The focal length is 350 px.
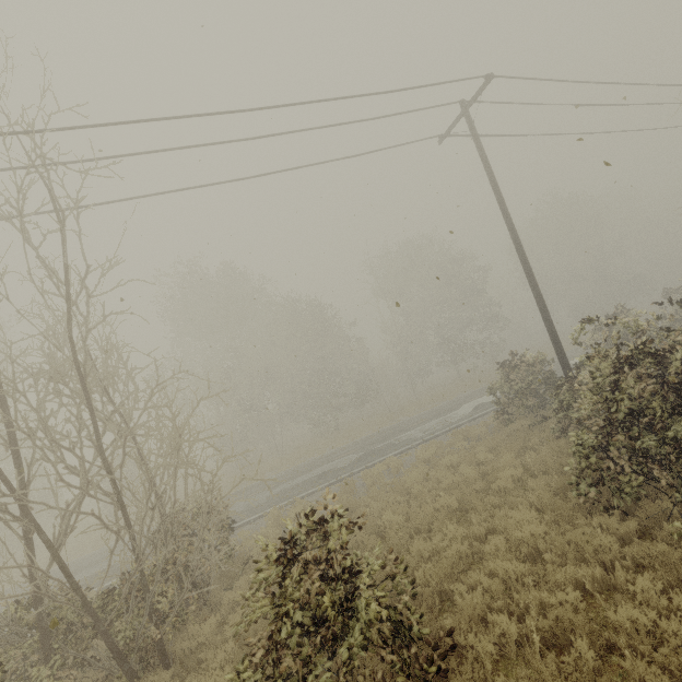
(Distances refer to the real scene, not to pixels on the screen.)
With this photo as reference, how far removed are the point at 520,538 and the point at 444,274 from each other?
3106 centimetres

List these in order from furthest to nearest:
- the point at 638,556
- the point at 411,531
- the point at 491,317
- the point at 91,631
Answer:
the point at 491,317 → the point at 411,531 → the point at 91,631 → the point at 638,556

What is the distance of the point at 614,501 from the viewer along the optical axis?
6.72m

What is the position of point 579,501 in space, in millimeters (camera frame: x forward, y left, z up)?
(7049, -4847, -3258)

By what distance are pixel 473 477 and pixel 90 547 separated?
2321 cm

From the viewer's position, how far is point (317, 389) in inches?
1168

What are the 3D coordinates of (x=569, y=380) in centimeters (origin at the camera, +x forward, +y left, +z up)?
(1041, -685, -120)

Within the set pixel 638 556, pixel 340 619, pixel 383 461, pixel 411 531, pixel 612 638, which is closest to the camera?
pixel 340 619

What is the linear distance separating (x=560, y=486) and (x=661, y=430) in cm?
291

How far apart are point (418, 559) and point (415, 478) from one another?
165 inches

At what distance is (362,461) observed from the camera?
17.5 metres

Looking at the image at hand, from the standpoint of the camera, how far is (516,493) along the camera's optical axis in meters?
9.14

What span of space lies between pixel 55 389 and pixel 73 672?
5.47m

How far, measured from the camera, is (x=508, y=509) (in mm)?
8384

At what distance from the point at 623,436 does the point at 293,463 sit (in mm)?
20889

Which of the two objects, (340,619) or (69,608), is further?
(69,608)

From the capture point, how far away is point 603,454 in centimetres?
954

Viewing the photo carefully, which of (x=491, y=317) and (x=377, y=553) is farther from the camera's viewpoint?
(x=491, y=317)

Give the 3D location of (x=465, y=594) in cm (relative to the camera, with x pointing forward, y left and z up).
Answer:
(622, -222, -454)

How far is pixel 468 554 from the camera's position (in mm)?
7361

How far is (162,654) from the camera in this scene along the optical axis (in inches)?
280

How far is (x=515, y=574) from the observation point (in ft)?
20.4
